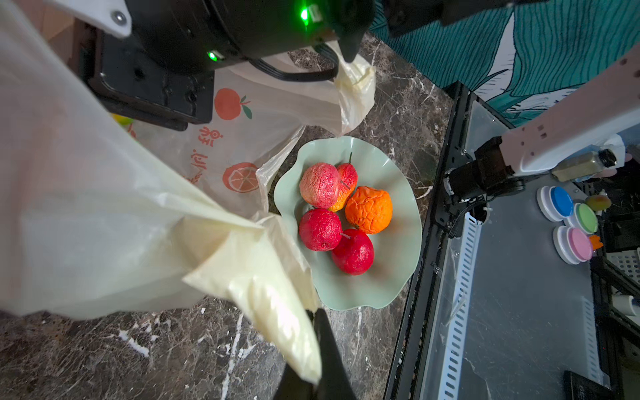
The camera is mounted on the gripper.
<question>Is the bumpy red fruit at (321, 177) over 5 in wide? Return a boolean.</question>
<answer>false</answer>
<question>Down or up in the picture: which way must the smooth red fruit at (352, 254) go to end up at the bumpy red fruit at (321, 177)?</question>
<answer>up</answer>
<question>Is the 1 in opening of the gripper wide enough for the smooth red fruit at (352, 254)? Return a boolean.</question>
<answer>false</answer>
